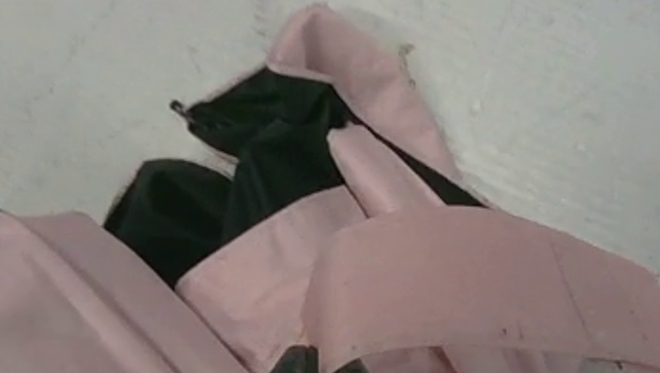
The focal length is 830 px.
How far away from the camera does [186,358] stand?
0.184 m

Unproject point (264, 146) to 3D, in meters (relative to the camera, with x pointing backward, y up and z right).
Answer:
(-0.223, 0.010, -0.017)

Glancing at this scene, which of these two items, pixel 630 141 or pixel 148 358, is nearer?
pixel 148 358

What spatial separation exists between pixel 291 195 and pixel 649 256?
0.105 metres

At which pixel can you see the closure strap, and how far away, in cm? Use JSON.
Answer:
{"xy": [486, 296], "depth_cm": 14.2}

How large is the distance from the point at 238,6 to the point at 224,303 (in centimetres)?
12.0

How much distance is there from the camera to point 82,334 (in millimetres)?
183

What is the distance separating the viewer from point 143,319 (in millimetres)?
189

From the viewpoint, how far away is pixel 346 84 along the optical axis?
0.783ft

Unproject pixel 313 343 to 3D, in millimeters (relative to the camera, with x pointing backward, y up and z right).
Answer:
(-142, -28, -3)

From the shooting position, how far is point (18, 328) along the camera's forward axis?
0.595ft

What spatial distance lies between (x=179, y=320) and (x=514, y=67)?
5.08 inches

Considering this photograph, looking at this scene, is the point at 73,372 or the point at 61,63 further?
the point at 61,63

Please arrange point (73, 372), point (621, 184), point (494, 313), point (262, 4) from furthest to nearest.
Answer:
1. point (262, 4)
2. point (621, 184)
3. point (73, 372)
4. point (494, 313)

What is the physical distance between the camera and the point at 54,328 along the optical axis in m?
0.182

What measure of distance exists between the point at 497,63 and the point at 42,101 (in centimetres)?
15.5

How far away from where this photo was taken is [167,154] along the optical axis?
0.905 feet

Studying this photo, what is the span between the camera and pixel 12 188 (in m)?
0.288
